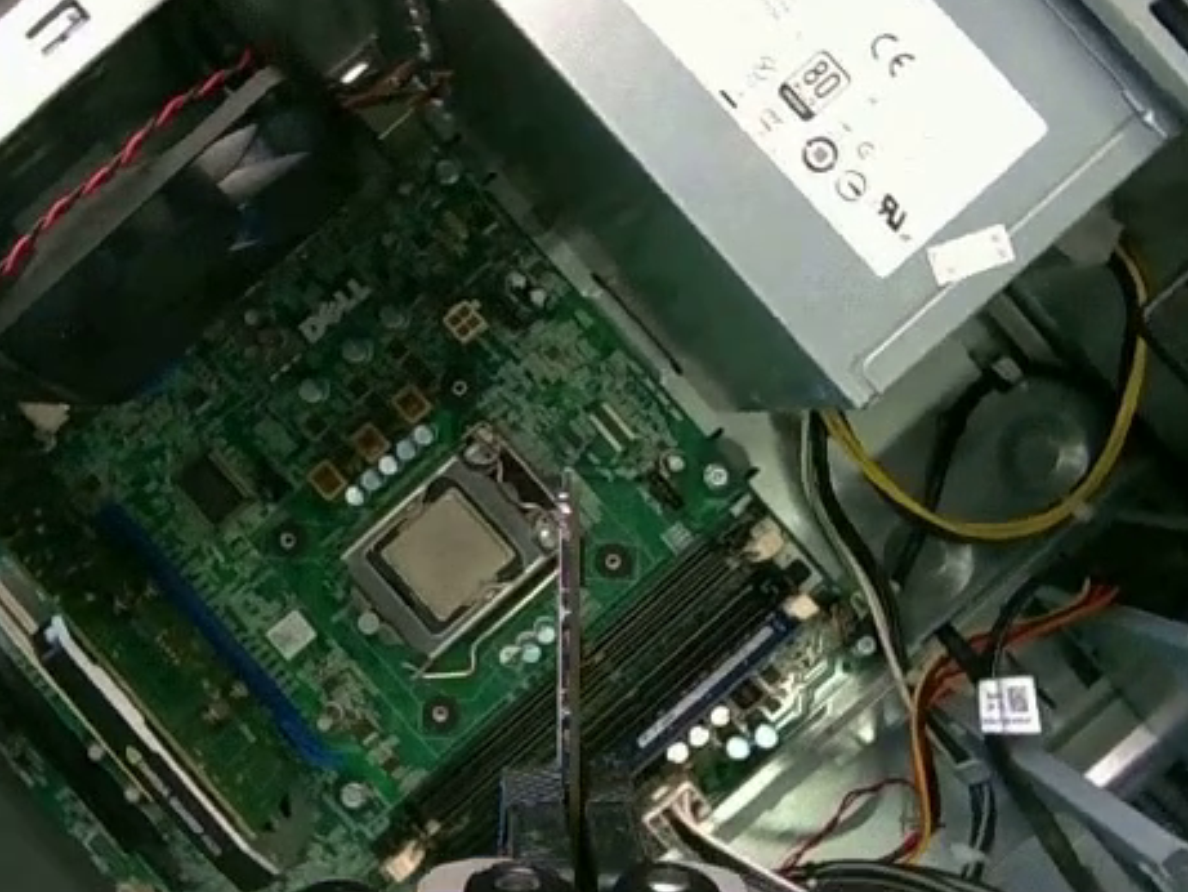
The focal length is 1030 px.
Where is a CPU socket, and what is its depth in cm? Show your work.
Position in the image: (452, 555)
Edge pixels: (385, 618), (537, 483)
Apparent span = sqrt((537 - 385)^2 + (618 - 483)^2) = 203 px
Actual span ≈ 6.5 cm
Depth = focal length * actual span / apparent span = 1030 * 6.5 / 203 = 33.0 cm
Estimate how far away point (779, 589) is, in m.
0.321
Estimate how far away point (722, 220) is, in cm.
19.1
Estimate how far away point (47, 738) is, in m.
0.331
